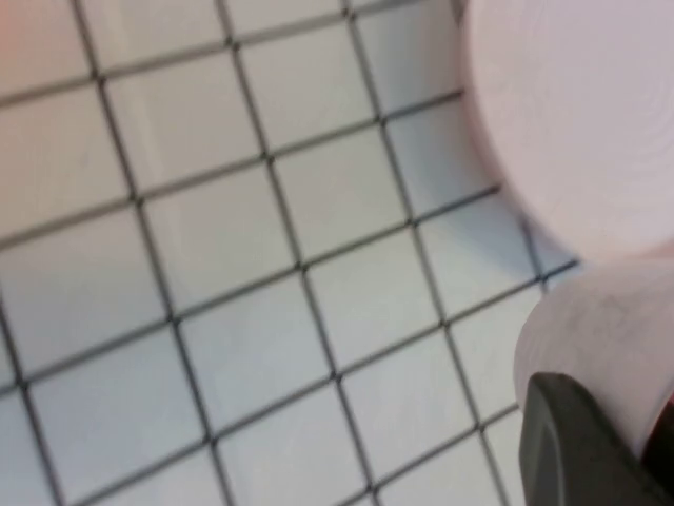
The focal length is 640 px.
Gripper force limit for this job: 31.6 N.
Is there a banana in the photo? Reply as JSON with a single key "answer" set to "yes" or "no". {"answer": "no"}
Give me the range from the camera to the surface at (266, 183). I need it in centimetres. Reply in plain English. The camera is 26.0 cm from the surface at (266, 183).
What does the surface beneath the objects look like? white with a dark grid
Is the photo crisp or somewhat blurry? somewhat blurry
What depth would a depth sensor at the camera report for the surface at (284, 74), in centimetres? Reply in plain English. I'd say 26.8 cm.
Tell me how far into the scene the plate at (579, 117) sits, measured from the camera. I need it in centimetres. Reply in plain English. 30.1 cm, roughly.
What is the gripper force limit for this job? 31.6 N
